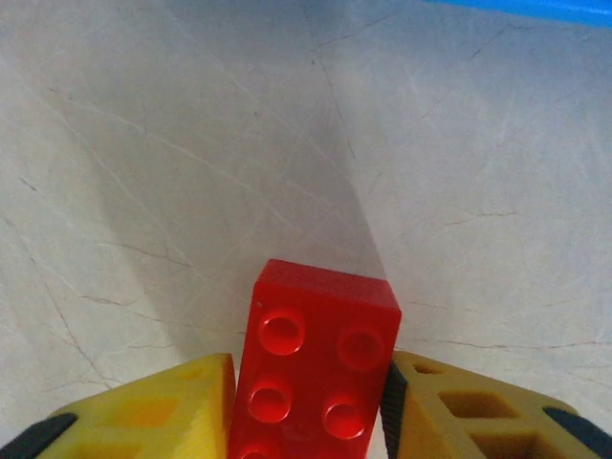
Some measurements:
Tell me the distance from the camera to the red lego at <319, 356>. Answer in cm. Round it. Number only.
8
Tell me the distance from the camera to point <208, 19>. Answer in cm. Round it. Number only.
9
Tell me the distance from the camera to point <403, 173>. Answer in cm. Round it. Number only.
9
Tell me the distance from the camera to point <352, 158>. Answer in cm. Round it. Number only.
9
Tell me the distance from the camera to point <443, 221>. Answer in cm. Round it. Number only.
9
